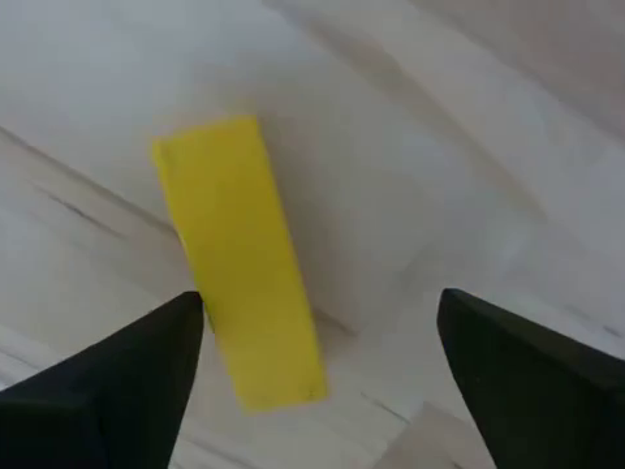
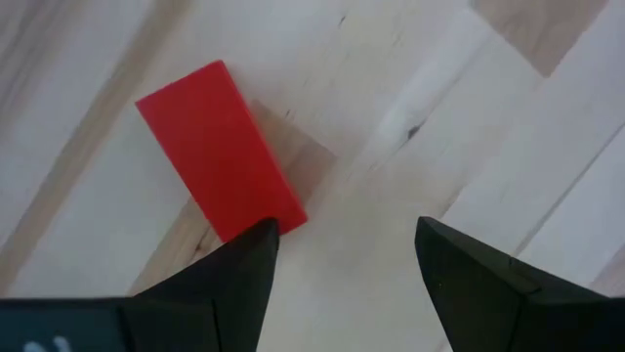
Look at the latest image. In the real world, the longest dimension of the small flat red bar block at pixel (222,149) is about 46 mm.
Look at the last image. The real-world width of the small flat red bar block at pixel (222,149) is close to 27 mm.
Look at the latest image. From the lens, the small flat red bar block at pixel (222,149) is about 91 mm away.
